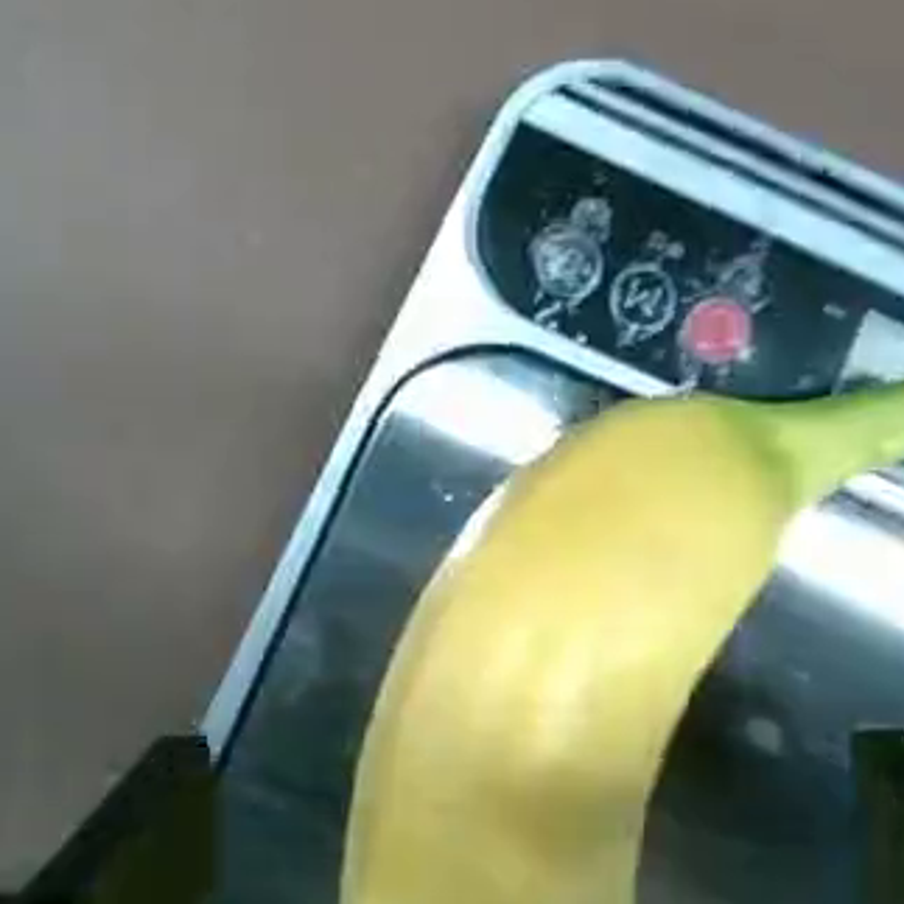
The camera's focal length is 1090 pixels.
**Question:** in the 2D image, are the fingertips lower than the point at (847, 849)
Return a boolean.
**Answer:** False.

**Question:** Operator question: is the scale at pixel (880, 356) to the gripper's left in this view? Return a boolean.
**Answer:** False

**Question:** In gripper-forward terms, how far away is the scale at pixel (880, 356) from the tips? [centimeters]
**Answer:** 4.8 cm.

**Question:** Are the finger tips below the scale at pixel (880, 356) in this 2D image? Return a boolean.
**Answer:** True.

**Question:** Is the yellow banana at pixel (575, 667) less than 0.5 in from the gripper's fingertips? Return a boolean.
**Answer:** False

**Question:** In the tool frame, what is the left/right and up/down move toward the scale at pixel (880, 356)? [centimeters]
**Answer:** Right: 5.9 cm and up: 5.0 cm.

